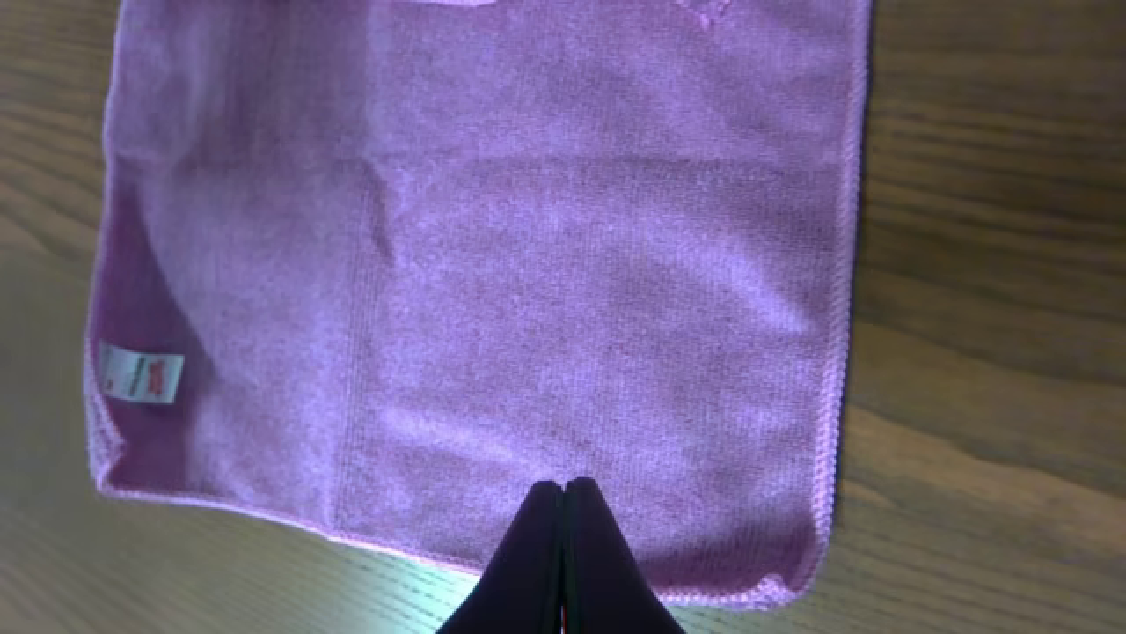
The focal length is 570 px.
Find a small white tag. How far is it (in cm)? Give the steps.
Location: (138, 377)
Edges: (98, 368), (176, 381)
Apparent size = √((176 − 98)² + (381 − 368)²) = 79 px
True size ≈ 3.4 cm
Depth = focal length × true size / apparent size = 570 × 3.4 / 79 = 24.5 cm
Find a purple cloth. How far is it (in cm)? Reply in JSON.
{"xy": [479, 226], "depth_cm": 20.3}
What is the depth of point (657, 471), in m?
0.182
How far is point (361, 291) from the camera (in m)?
0.219
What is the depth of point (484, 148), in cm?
20.3
